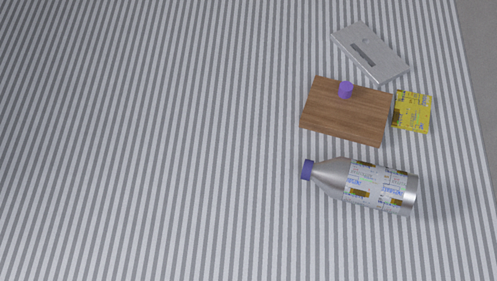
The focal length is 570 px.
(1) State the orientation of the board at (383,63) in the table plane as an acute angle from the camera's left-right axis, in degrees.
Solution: 58°.
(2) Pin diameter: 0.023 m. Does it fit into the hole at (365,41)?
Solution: No.
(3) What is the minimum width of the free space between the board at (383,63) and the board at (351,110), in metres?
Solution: 0.020 m.
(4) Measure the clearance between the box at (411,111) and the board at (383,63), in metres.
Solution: 0.023 m.
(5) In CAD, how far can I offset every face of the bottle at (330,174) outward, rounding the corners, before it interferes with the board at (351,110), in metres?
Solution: 0.058 m.
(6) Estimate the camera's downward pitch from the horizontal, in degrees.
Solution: 56°.
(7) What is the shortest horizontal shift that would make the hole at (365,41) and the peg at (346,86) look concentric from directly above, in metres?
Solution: 0.132 m.
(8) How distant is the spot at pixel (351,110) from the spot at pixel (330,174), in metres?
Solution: 0.151 m.
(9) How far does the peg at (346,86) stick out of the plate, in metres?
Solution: 0.019 m.
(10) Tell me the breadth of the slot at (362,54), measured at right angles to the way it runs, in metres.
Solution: 0.010 m.
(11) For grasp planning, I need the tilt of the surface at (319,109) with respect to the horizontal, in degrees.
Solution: 0°.
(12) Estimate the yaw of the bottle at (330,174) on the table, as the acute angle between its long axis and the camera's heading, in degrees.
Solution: 74°.
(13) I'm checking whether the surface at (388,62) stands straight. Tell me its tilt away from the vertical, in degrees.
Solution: 90°.
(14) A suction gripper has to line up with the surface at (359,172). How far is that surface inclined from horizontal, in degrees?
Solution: 5°.
